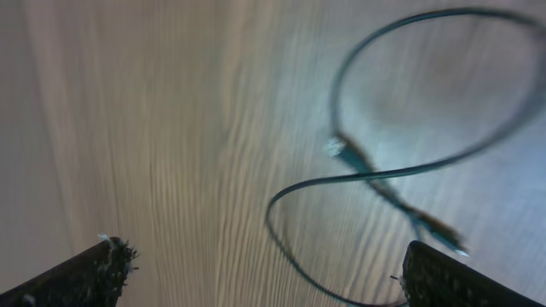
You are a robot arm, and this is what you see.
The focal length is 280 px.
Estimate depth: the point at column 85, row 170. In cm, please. 46.6 centimetres
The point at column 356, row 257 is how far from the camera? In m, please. 0.274 metres
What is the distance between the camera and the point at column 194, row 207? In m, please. 0.364 metres
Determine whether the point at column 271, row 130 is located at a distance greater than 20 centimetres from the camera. Yes
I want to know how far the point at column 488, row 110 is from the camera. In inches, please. 7.6 inches
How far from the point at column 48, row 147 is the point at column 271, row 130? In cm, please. 45.4 centimetres
